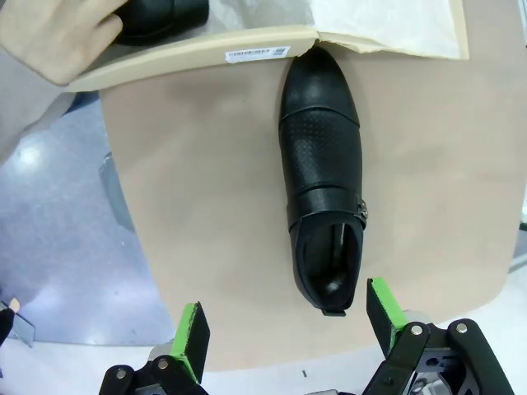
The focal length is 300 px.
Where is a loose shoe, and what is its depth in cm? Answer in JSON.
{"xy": [321, 173], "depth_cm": 26.8}
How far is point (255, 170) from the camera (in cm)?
33.0
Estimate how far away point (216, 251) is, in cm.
36.7
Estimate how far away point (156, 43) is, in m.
0.242
